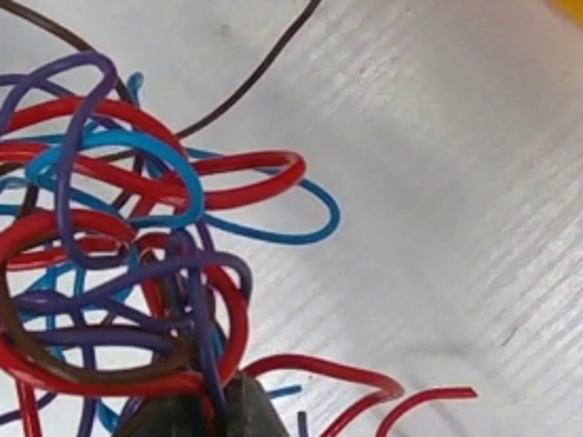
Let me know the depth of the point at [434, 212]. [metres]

0.256 metres.

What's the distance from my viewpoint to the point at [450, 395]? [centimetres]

26.2 centimetres.

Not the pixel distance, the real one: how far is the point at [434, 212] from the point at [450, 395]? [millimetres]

53 millimetres.

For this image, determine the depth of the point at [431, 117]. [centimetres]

25.3 centimetres.

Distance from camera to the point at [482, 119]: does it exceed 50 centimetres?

No.

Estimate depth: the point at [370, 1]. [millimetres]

251 millimetres.

